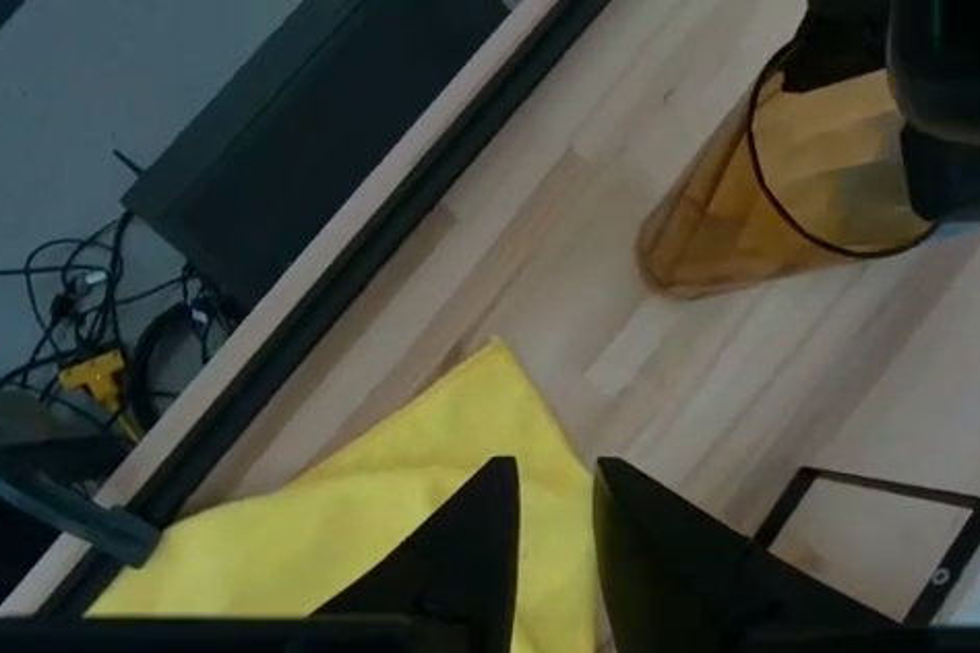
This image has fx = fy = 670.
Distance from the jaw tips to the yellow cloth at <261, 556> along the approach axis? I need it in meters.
0.205 m
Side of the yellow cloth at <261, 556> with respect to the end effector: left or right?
left
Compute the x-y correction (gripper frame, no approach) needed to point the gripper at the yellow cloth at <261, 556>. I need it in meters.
0.140 m left, 0.155 m down
